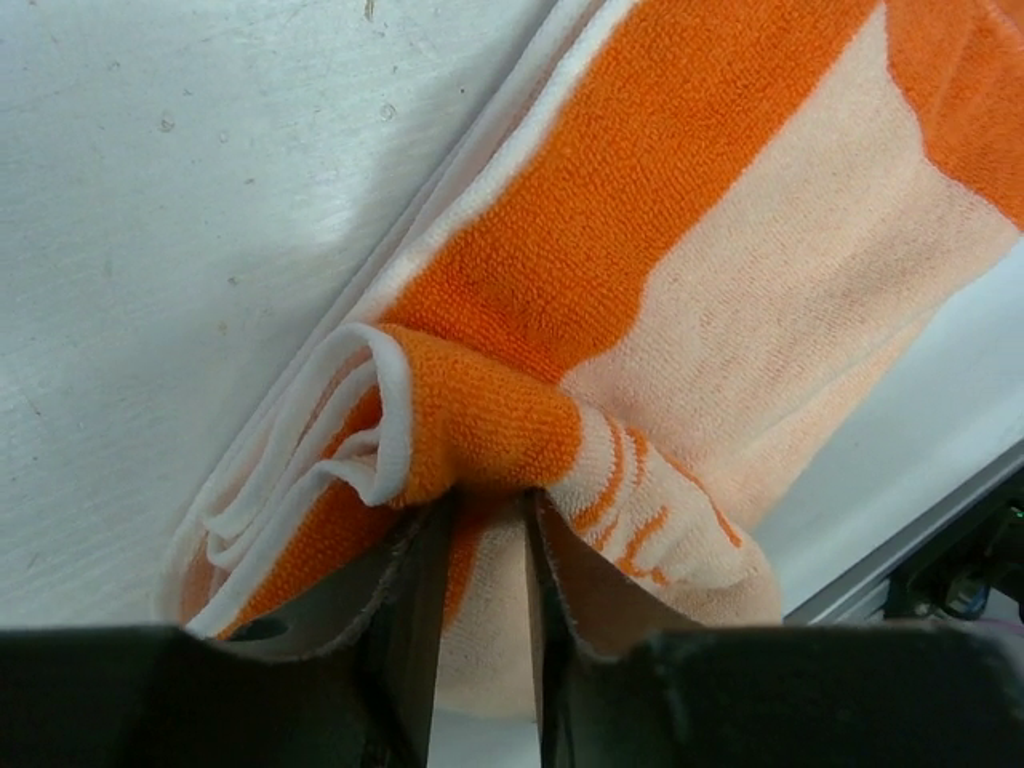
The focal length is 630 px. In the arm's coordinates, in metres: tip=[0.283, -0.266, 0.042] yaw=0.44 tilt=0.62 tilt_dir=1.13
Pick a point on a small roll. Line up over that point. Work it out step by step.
Small roll: at (480, 423)
Where the gripper would land: (487, 492)
Error right in the image ≈ -0.008 m
Error up in the image ≈ 0.028 m
Image right, in the arm's axes = (cos(yaw), sin(yaw)) = (cos(0.44), sin(0.44)) = (0.905, 0.426)
Image up, in the arm's axes = (-sin(yaw), cos(yaw)) = (-0.426, 0.905)
Move = error right × image right + error up × image up = -0.008 × (0.905, 0.426) + 0.028 × (-0.426, 0.905) = (-0.019, 0.022) m
Goal = tip + move = (0.283, -0.266) + (-0.019, 0.022) = (0.264, -0.244) m
Length of the move = √((-0.019)² + 0.022²) = 0.029 m
Already lined up (within 0.02 m)? 0.029 ≥ 0.02, so no
